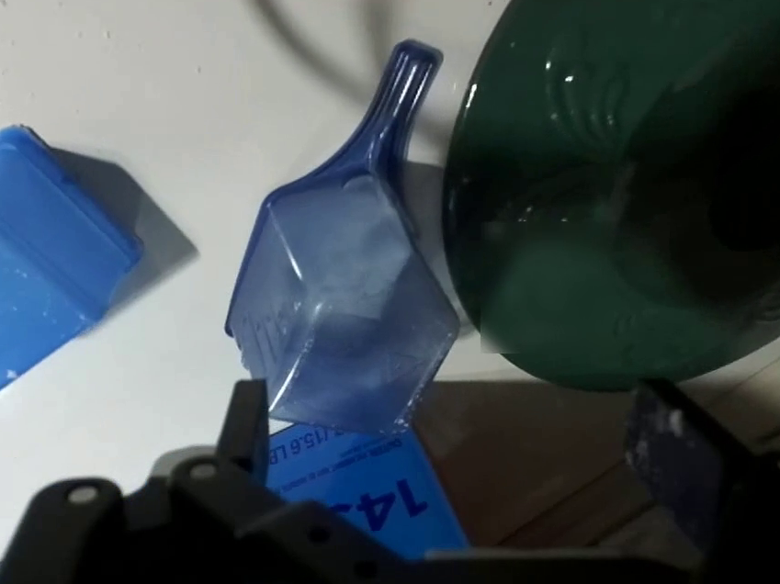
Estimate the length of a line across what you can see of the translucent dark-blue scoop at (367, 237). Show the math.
Real size ≈ 13.7 cm
Endpoints: (310, 425), (427, 45)
Size in pixels = sqrt((427 - 310)^2 + (425 - 45)^2) = 398 px
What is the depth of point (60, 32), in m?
0.205
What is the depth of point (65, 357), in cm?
26.9
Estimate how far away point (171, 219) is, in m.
0.247
